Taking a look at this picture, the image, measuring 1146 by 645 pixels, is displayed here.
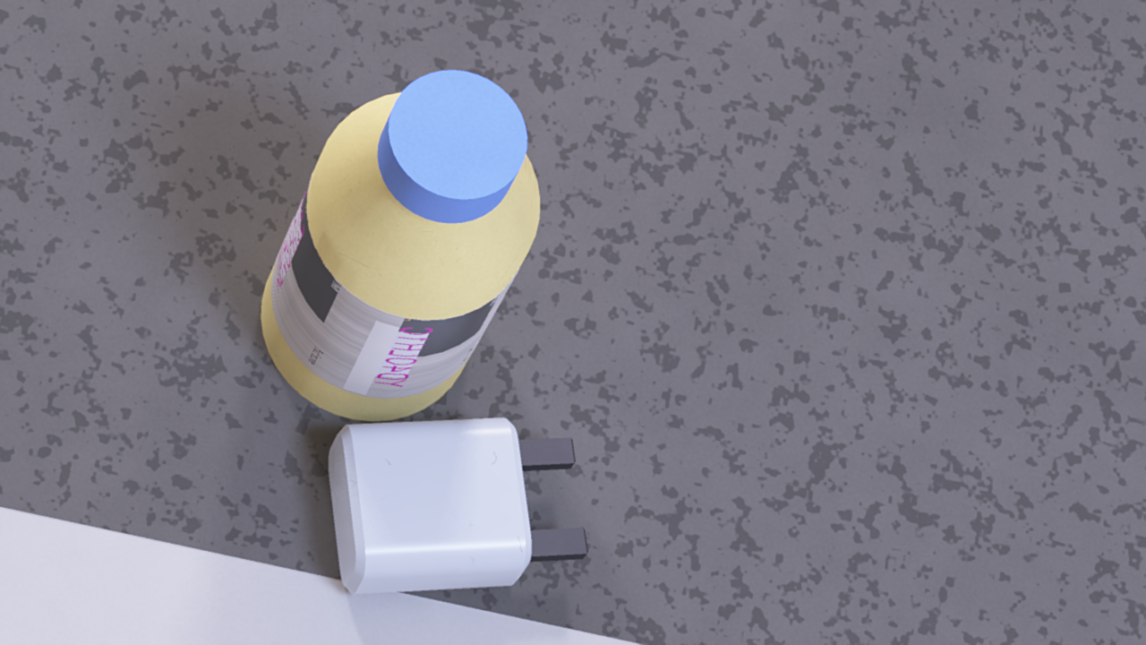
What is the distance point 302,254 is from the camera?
962 millimetres

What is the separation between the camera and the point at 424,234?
929mm

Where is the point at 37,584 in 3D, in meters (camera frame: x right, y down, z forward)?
(-0.120, 0.059, 0.974)

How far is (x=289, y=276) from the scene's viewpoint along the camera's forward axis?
97.5cm

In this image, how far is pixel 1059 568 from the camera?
1033 millimetres

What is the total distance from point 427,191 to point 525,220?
38 millimetres

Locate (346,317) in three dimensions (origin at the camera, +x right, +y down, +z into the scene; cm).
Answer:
(-5.0, -0.1, 95.9)

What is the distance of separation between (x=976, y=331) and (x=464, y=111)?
182mm

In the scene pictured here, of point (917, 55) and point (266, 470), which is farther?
point (917, 55)

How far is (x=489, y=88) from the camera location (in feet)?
3.039

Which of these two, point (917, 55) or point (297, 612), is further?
point (917, 55)

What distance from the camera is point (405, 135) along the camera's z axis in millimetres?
918

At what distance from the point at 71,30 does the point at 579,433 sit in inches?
6.04

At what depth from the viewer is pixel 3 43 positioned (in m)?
1.021

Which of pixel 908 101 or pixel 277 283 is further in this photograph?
pixel 908 101

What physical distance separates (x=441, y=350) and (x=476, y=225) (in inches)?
1.94

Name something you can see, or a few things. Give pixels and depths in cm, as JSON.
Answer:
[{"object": "plug", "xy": [441, 504], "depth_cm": 97.8}]

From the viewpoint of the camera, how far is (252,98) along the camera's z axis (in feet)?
3.382
